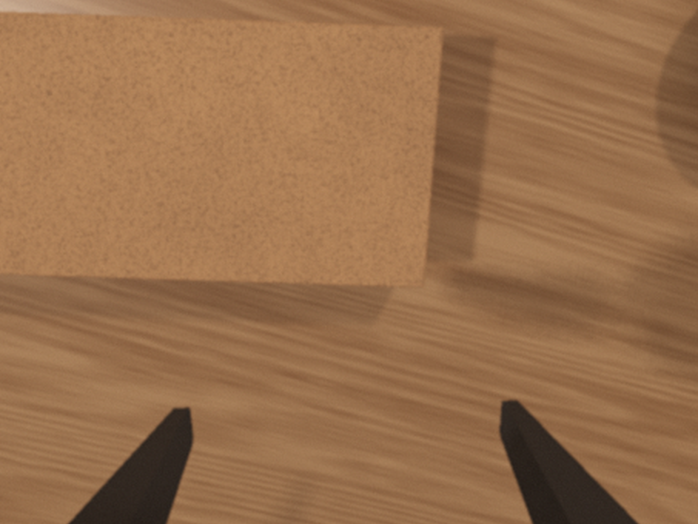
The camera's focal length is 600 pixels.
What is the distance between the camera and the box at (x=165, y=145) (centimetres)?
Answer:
23.4
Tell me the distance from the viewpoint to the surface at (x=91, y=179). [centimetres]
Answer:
23.8
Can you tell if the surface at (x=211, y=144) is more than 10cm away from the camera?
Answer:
yes
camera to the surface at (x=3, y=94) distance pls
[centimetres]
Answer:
22.8
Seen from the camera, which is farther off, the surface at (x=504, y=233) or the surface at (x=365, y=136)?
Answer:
surface at (x=504, y=233)
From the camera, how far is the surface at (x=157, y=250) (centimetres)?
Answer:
24.7
